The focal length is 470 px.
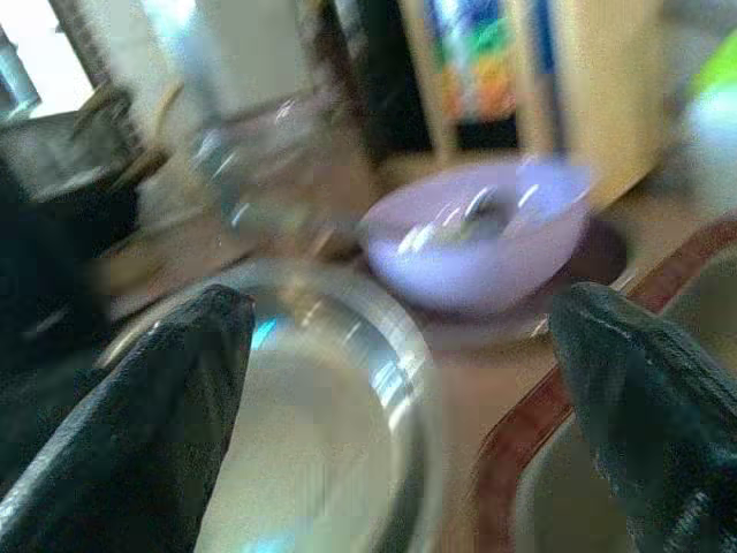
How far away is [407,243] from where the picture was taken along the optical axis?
24.5cm

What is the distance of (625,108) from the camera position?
0.315 metres

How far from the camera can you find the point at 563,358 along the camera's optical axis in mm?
92

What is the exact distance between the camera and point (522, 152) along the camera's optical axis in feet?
1.123

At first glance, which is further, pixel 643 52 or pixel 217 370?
pixel 643 52

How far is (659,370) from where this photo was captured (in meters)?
0.065

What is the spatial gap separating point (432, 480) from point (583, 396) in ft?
0.387

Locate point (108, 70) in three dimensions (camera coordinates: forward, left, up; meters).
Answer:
(0.655, 0.367, 0.282)

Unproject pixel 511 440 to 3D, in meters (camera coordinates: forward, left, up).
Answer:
(0.203, -0.063, -0.074)

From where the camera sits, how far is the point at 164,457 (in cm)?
6.1

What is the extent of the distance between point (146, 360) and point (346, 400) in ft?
0.490

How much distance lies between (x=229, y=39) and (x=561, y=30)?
0.779ft

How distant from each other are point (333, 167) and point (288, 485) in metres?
0.272

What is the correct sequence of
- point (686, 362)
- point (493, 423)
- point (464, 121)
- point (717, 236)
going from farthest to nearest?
point (464, 121) → point (717, 236) → point (493, 423) → point (686, 362)

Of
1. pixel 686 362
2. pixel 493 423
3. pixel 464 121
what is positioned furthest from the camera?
pixel 464 121

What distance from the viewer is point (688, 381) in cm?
6.3

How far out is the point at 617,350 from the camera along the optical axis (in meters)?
0.073

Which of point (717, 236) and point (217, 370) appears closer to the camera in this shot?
point (217, 370)

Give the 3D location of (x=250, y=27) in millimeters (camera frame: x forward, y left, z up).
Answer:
(361, 92, 189)

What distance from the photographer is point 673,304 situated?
0.270 metres

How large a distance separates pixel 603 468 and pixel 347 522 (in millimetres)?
115

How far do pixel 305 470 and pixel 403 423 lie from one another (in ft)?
0.146

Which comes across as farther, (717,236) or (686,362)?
(717,236)
